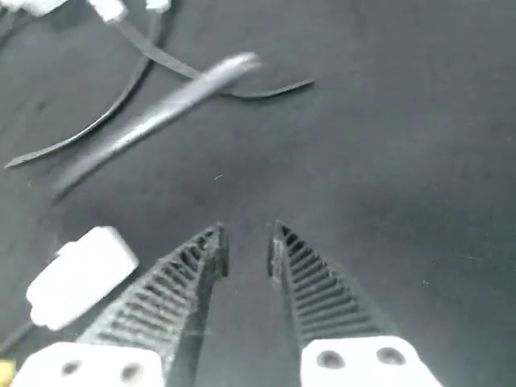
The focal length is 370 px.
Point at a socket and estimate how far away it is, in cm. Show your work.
Position in the image: (81, 274)
Endpoints: (56, 254), (97, 302)
Size in pixels = √((97 - 56)² + (302 - 254)²) = 63 px
Physical size ≈ 3.4 cm
Distance = focal length · physical size / size in pixels = 370 · 3.4 / 63 = 20.0 cm
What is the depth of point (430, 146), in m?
0.205
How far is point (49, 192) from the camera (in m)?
0.217
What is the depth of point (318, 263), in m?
0.108
